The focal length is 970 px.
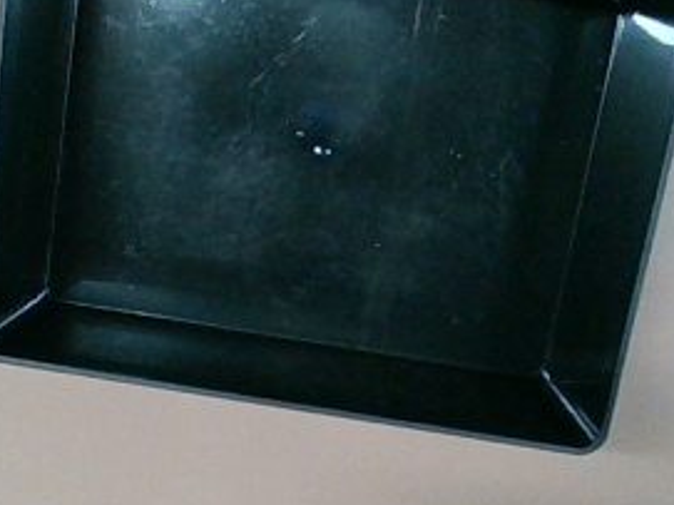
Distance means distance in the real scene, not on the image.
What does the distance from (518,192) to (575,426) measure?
0.140m

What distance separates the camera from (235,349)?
53.7 centimetres

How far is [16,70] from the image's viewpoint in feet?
1.520

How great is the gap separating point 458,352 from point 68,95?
272mm

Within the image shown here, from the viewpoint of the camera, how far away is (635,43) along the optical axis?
52.5 centimetres

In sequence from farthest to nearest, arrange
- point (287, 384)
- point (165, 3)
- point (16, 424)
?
point (16, 424)
point (165, 3)
point (287, 384)

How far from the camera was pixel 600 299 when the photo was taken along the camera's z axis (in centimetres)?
50.6

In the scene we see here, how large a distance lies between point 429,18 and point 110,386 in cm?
28.4

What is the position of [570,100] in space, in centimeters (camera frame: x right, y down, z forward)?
(12.9, -8.4, 55.2)

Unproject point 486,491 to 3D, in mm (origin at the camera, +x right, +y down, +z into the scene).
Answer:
(90, 146, 588)

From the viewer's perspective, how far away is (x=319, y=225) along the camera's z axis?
56.2cm

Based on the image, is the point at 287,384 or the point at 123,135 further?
the point at 123,135

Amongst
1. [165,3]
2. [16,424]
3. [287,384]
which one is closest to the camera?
[287,384]

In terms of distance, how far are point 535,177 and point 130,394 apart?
10.67 inches

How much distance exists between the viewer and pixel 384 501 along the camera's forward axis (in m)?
0.589

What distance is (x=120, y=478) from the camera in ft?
1.916

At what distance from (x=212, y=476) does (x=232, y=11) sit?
0.277 metres

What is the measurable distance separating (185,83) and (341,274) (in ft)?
0.467

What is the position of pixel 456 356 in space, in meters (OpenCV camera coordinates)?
(0.070, 0.062, 0.574)

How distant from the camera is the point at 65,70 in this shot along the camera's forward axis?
540mm

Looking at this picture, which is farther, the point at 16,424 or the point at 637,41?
the point at 16,424

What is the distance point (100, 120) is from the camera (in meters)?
0.550
